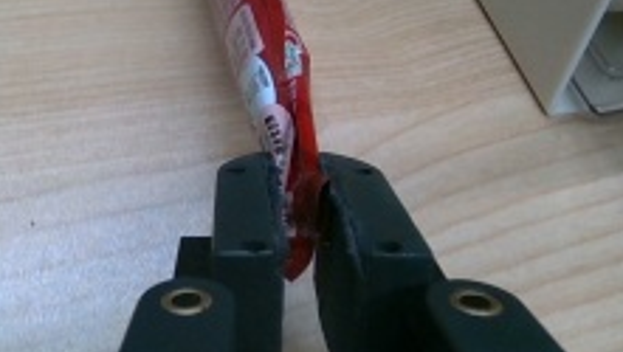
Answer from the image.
does the surface at (x=469, y=85) sit closer to the lens than the long red foil sachet at pixel (x=252, y=15) does
(Y/N)
N.
Can you tell how far the surface at (x=66, y=187) is from the camera?
12.9cm.
What's the distance between the long red foil sachet at pixel (x=252, y=15) and the surface at (x=469, y=85)?
7.3cm.
Straight-line distance, the surface at (x=590, y=330) to the surface at (x=441, y=43)?
8.2cm.
